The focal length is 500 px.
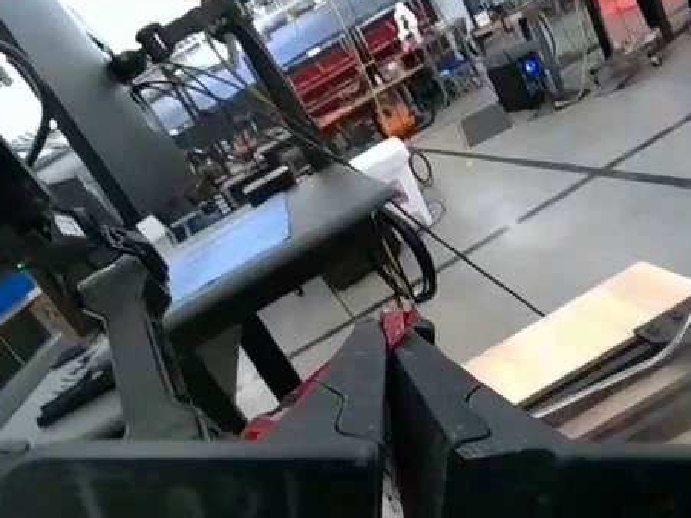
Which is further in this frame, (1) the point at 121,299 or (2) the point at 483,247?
(2) the point at 483,247

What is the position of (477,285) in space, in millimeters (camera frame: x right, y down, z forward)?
(585, 119, 2235)

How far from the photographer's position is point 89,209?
430 mm

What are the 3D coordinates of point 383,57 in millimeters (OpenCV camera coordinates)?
(372, -1976, 4903)

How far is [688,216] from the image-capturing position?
6.364 feet

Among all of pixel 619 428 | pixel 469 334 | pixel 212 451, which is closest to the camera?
pixel 212 451

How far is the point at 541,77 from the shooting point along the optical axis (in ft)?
14.050

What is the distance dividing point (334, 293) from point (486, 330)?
120.4 cm

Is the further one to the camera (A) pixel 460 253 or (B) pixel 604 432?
(A) pixel 460 253

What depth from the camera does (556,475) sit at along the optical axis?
39 millimetres

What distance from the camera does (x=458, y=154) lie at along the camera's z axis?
4426mm

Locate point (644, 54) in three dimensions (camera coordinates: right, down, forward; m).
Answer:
(2.352, -1.613, 3.950)

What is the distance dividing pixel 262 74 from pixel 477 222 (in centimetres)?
212.7

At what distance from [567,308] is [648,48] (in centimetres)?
446.0

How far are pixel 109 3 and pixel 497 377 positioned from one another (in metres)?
3.096

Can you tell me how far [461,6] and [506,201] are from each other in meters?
2.641

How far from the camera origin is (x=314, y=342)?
251.0 centimetres

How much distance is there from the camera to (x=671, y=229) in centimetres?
192.4

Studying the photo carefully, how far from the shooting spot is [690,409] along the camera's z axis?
300mm

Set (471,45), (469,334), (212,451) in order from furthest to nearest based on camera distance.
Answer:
1. (471,45)
2. (469,334)
3. (212,451)

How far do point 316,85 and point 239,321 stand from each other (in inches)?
182.19

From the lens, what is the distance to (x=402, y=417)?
0.085 metres

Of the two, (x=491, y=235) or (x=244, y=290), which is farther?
(x=491, y=235)
